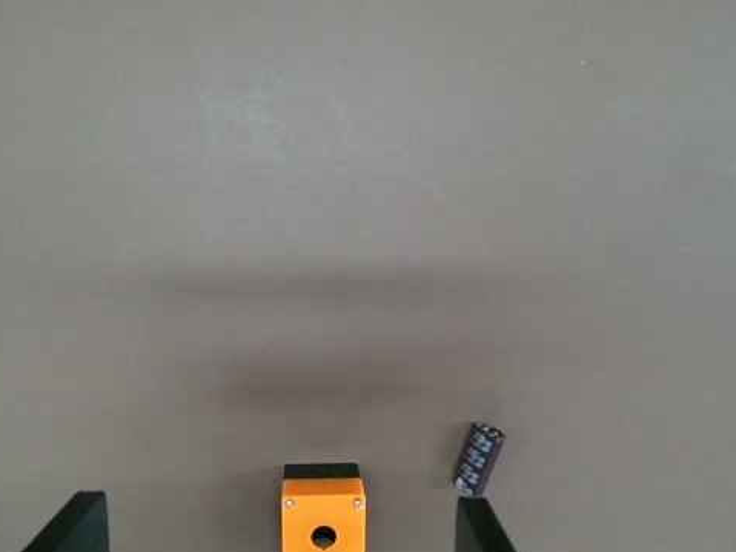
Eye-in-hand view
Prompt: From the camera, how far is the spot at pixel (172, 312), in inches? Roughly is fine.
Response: 21 in

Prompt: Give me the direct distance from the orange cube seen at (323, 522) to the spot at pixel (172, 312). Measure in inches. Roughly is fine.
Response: 9 in

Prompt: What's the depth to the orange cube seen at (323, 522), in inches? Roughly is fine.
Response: 20 in

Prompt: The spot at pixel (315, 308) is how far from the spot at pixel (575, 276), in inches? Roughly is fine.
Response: 9 in

